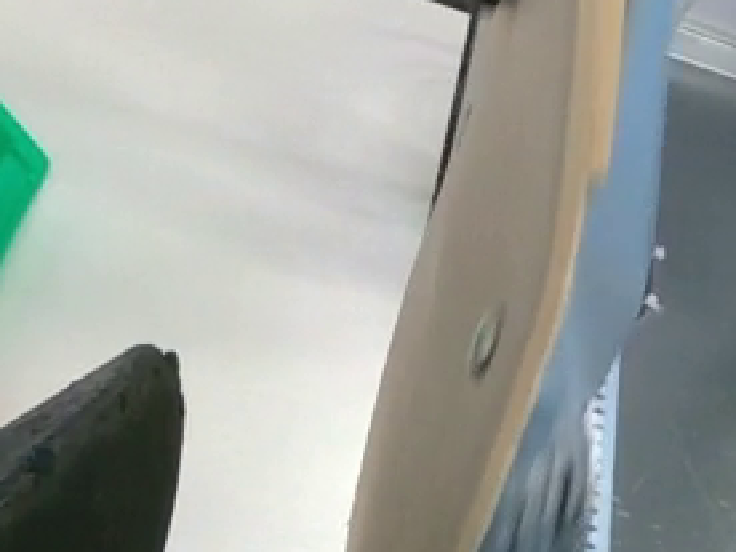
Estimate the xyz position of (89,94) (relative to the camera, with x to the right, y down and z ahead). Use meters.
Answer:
(-0.171, -0.113, 0.731)

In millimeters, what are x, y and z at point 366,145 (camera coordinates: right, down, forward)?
(1, -87, 765)

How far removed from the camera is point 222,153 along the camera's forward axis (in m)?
0.729

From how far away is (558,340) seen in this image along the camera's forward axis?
9.3cm

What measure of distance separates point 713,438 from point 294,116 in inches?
13.26

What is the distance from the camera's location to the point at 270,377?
2.100 feet

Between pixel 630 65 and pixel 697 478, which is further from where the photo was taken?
pixel 697 478

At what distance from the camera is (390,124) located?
784mm

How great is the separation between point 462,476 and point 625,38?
0.042m

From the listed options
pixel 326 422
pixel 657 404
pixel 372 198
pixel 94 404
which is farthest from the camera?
pixel 372 198

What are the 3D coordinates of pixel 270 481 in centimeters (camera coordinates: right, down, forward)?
(-4.8, 10.4, 60.3)

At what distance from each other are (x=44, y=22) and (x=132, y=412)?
681 millimetres

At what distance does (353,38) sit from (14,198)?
0.968ft

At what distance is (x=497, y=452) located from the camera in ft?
0.321

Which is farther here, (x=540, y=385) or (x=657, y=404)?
(x=657, y=404)

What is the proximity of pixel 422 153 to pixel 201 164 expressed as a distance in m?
0.149

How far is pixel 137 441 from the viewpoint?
13.1 centimetres

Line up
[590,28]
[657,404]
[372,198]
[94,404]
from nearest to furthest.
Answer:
[590,28]
[94,404]
[657,404]
[372,198]

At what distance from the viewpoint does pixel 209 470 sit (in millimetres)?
598

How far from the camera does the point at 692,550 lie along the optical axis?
63.3cm

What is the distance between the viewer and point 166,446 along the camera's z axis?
0.471 feet

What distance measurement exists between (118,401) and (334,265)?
572mm
